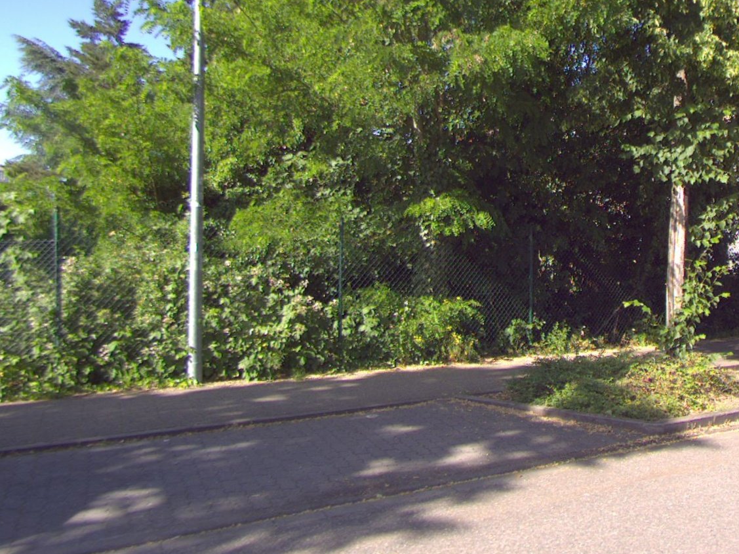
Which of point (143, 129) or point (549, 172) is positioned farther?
point (549, 172)

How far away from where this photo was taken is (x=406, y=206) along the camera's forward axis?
858cm

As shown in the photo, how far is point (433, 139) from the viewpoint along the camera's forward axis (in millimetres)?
8629

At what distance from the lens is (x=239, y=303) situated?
8.01m

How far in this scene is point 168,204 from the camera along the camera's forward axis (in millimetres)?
11156

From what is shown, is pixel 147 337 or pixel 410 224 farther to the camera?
pixel 410 224

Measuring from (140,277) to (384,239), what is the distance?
3.17 meters

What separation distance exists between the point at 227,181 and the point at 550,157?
5527 mm

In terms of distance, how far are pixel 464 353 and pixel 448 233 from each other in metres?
1.63

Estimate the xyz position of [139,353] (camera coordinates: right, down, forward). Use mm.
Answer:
(-2455, 784, 7615)

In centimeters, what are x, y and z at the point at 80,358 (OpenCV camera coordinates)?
(-306, 83, 765)

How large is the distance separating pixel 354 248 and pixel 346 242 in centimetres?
14

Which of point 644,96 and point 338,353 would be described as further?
point 338,353

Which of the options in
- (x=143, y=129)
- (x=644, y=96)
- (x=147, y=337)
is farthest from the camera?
(x=143, y=129)

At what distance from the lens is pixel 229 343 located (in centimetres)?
787

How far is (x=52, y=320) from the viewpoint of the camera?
7340 millimetres

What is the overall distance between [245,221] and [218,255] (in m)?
1.91

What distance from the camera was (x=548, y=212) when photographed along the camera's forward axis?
10.3m

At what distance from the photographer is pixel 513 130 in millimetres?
9420

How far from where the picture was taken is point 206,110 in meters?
7.74

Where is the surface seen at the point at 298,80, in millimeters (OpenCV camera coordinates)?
(-878, -2375, 8264)

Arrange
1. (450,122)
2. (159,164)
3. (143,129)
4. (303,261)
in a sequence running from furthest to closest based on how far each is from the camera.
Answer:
(159,164) > (143,129) > (303,261) > (450,122)

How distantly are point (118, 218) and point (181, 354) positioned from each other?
8.57 ft
